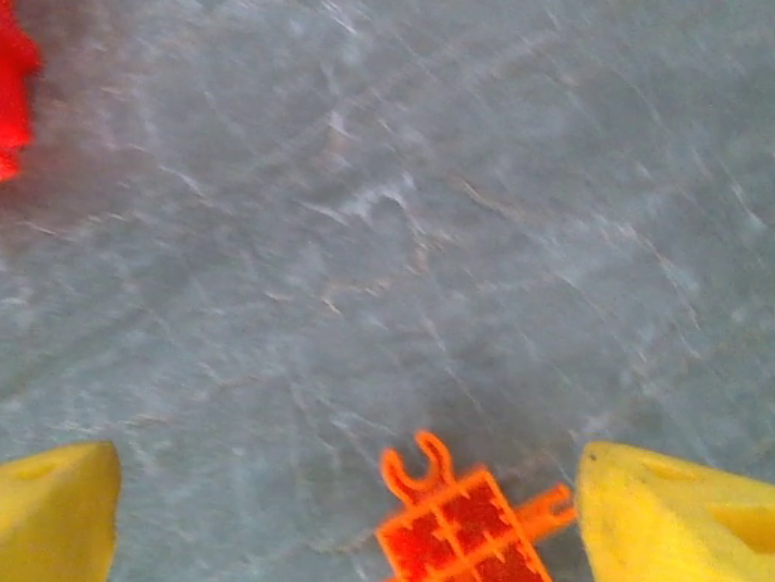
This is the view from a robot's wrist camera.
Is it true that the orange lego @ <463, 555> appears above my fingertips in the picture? No.
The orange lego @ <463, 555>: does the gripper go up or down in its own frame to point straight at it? Go down.
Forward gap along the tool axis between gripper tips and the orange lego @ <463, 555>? Something like 24 millimetres.
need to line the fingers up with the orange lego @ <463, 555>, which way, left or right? Right, judging by the image.
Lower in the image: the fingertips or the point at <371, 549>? In the image, the point at <371, 549> appears lower than the fingertips.
